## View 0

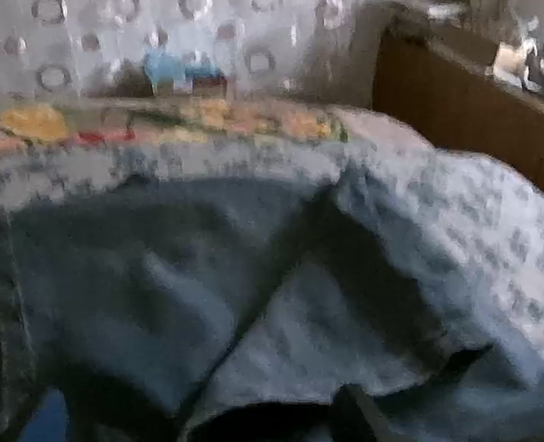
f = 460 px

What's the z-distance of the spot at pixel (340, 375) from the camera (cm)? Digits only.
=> 20.5
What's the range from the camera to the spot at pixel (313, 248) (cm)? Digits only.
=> 28.4
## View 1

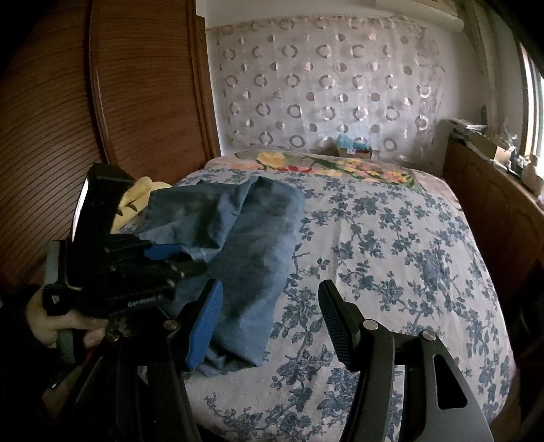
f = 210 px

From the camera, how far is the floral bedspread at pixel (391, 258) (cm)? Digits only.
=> 25.2
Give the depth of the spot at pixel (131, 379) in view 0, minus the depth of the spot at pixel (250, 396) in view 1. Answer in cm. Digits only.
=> 4.3
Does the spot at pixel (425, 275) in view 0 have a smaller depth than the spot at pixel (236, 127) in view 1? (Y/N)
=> Y.
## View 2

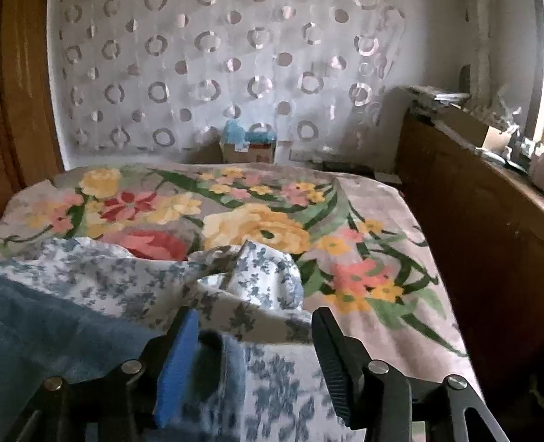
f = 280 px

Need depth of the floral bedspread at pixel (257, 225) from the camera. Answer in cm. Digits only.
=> 74.3
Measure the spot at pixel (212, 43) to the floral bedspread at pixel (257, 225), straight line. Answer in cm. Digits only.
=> 141.9
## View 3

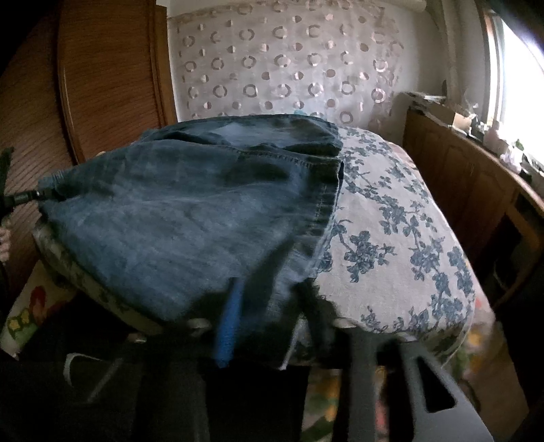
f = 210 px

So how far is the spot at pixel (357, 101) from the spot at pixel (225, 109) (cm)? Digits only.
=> 136.8
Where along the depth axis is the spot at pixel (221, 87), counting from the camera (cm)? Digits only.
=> 183.1
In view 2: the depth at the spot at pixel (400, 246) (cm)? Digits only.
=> 71.4
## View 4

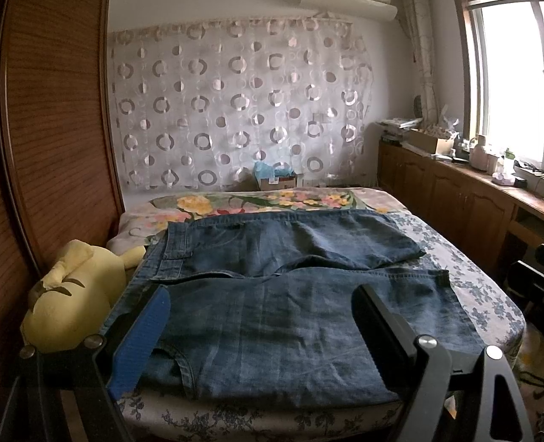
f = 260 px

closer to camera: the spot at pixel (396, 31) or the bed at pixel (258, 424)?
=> bed at pixel (258, 424)
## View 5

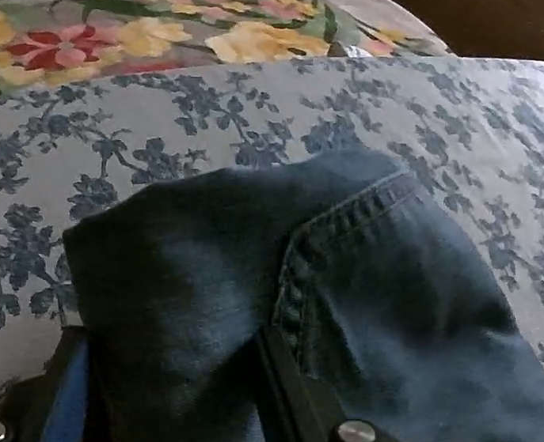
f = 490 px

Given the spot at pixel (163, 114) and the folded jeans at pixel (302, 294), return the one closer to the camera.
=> folded jeans at pixel (302, 294)
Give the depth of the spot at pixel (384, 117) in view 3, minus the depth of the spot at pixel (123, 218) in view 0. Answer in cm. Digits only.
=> 136.4
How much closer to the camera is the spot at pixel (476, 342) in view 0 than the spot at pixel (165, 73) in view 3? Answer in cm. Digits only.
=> 137.8
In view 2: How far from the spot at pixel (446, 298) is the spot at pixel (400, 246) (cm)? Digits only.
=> 19.9
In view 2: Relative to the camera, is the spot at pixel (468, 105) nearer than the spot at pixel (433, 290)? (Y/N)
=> N.
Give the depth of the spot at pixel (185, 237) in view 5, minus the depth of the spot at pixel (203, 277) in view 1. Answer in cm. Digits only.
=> -7.9
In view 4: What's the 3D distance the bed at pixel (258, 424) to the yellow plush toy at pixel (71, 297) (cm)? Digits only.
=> 48.7
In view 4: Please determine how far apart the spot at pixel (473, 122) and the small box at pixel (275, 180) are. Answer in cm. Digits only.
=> 176.2
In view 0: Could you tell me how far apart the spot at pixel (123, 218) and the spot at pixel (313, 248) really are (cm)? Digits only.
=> 11.7
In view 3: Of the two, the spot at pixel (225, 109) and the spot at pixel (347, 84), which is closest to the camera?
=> spot at pixel (347, 84)
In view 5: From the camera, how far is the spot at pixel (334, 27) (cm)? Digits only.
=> 115.4
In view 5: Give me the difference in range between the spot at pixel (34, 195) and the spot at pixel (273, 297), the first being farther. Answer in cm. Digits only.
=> 8.9
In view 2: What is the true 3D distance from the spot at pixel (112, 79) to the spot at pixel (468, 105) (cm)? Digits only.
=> 223.7
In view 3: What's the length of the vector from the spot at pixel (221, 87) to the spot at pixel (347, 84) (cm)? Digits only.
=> 127.9
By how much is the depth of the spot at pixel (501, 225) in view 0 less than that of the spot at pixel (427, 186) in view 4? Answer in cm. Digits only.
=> 125.1
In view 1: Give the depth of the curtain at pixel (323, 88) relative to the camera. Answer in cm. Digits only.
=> 164.5
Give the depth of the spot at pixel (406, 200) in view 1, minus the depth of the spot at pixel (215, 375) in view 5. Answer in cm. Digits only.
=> 24.5
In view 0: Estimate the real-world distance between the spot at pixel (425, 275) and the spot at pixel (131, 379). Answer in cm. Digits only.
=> 17.3
